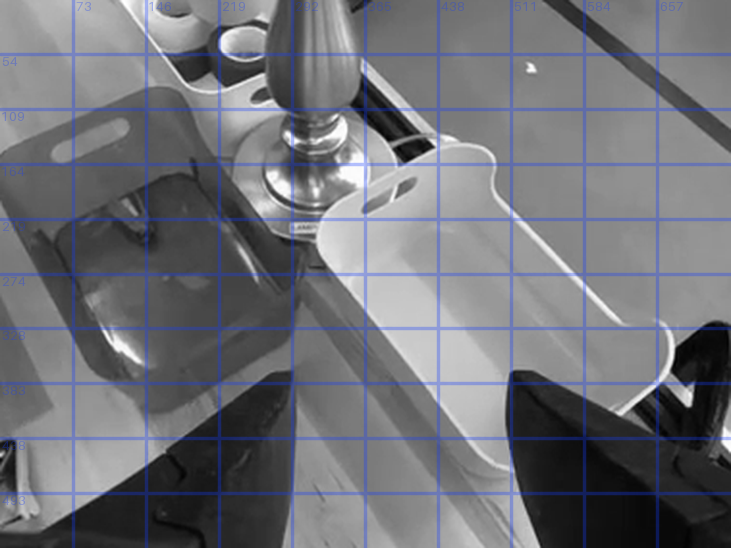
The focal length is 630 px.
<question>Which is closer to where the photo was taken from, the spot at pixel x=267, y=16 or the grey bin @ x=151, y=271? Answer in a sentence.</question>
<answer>It's the grey bin @ x=151, y=271.</answer>
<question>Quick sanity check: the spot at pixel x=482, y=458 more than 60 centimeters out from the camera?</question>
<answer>No.</answer>
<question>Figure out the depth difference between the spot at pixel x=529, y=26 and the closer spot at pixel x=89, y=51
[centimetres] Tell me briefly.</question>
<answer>by 139.1 centimeters</answer>
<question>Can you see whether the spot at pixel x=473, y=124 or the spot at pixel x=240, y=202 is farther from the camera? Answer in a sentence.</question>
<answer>I'd go with the spot at pixel x=473, y=124.</answer>
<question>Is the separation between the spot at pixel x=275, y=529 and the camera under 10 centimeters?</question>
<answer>Yes.</answer>
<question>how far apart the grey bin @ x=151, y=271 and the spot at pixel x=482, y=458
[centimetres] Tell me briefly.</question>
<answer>Looks like 27.5 centimeters.</answer>
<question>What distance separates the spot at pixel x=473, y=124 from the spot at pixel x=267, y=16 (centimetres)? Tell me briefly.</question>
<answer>About 127.6 centimeters.</answer>
